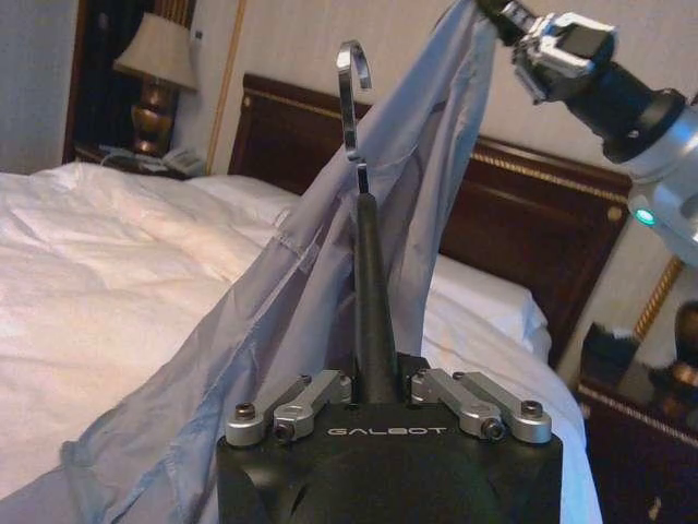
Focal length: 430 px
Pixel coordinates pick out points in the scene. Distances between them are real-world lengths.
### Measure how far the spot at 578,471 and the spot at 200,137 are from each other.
About 2.54 metres, straight-line.

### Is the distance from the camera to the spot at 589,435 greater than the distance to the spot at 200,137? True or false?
False

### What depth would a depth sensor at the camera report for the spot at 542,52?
Depth: 0.34 metres.

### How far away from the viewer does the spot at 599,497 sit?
Close to 1.24 metres.

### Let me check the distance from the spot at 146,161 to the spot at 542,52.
Best guess: 2.34 metres.

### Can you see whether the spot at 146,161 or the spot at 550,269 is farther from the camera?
The more distant is the spot at 146,161.

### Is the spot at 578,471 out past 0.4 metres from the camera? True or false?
True

